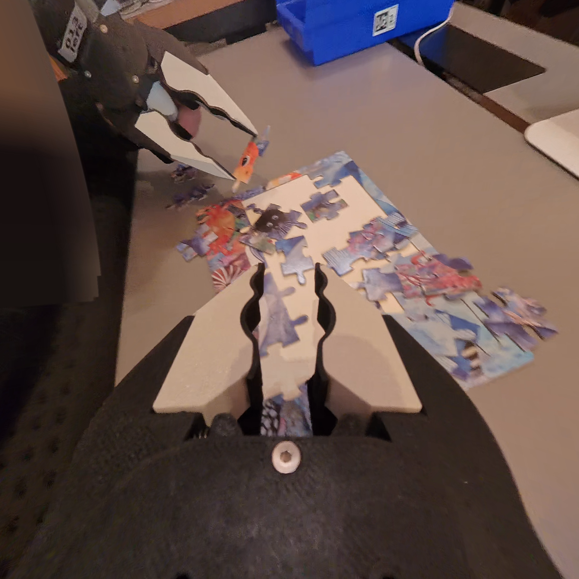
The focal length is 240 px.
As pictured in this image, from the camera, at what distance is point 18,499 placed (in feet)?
0.583

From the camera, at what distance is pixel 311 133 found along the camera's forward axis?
0.367 m

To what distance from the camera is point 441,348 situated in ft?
0.630

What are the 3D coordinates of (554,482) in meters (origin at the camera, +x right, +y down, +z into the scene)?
(0.160, 0.116, 0.146)

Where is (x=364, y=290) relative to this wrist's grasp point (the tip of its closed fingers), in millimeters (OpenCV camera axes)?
(70, 16, 77)

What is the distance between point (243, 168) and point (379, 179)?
0.532 feet

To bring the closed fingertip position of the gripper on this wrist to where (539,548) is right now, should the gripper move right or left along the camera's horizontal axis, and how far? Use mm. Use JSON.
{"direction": "right", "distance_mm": 43}

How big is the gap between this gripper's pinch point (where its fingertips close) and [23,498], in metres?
0.259

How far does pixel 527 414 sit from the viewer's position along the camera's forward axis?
16.4cm

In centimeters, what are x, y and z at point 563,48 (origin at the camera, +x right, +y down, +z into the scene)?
(40.0, -35.3, 35.5)

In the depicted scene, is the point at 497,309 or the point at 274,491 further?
the point at 497,309

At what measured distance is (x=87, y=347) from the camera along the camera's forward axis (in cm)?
23.1

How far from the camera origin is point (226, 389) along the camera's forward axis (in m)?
0.066

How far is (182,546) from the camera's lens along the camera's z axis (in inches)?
1.52

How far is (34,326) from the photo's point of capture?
24.7 centimetres

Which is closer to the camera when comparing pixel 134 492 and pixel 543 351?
pixel 134 492

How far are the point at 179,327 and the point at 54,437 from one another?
21.2 centimetres

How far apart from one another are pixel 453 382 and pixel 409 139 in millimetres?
355

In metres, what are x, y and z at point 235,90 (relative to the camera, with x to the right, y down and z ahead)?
(-0.106, -0.396, 0.483)

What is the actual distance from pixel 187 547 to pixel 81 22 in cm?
34.8

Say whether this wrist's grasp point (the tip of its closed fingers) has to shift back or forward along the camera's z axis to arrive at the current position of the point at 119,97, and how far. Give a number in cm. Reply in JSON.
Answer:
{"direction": "forward", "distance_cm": 7.9}

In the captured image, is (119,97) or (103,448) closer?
(103,448)

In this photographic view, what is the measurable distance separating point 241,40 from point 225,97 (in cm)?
63.4

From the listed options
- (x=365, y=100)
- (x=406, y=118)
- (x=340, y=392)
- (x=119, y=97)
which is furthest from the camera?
(x=365, y=100)

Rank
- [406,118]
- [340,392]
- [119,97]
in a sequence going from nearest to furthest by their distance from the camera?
[340,392], [119,97], [406,118]

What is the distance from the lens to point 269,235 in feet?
0.928

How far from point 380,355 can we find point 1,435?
0.314m
